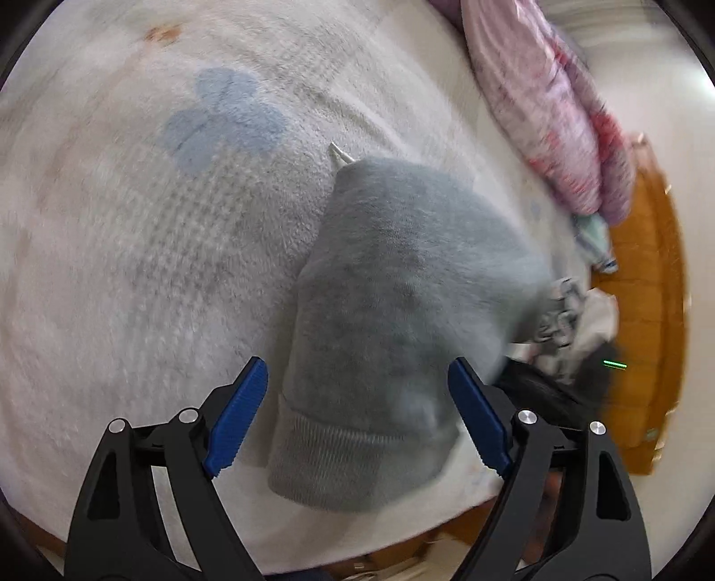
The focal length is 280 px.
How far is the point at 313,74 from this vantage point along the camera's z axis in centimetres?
19.2

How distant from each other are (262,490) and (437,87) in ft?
1.705

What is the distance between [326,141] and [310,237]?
8.5 centimetres

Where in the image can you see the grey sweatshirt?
[393, 322]

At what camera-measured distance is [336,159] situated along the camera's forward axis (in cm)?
20.7

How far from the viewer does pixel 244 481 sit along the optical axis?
163mm

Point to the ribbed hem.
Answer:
[358, 465]

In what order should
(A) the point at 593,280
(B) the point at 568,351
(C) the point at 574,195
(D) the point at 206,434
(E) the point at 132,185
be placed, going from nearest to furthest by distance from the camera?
(D) the point at 206,434, (E) the point at 132,185, (B) the point at 568,351, (C) the point at 574,195, (A) the point at 593,280

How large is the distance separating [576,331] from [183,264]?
59.0 centimetres

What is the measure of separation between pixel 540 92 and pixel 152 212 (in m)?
0.711

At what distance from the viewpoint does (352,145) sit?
0.711 feet

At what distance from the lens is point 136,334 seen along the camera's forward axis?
127 mm

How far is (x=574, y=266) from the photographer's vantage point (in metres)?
0.737

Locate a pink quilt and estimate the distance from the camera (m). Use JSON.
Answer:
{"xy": [559, 112], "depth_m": 0.408}

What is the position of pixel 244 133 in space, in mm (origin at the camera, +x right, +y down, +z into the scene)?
(-81, -111, 162)

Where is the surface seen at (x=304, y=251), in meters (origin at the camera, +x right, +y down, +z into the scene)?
(-0.038, -0.026, 0.194)

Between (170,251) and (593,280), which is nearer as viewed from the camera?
(170,251)

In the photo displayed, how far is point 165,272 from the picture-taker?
0.139 metres

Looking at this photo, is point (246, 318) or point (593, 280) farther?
point (593, 280)

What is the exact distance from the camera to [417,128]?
27.3 centimetres

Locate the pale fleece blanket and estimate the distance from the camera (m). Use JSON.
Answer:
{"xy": [134, 268], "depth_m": 0.126}
